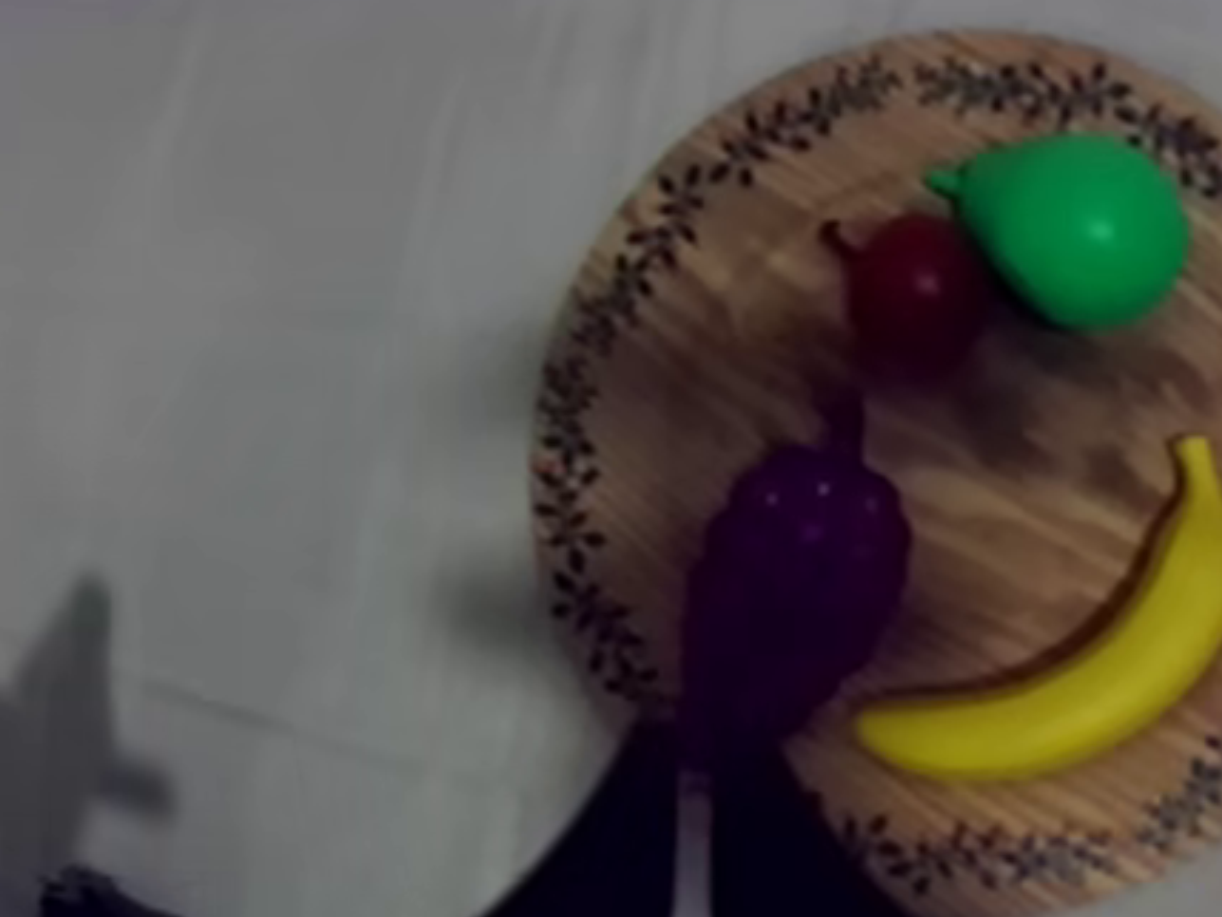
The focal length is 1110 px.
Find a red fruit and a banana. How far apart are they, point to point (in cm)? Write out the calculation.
Red fruit: at (918, 286), depth: about 33.5 cm
Banana: at (1012, 730), depth: about 32.9 cm
Offset across the image: about 14.0 cm
Depth offset = 33.5 - 32.9 = 0.6 cm
Distance = sqrt(offset across the image^2 + depth offset^2) = sqrt(14.0^2 + 0.6^2) = 14.0 cm
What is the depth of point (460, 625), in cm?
40.3
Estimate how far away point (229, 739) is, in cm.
42.3
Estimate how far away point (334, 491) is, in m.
0.416
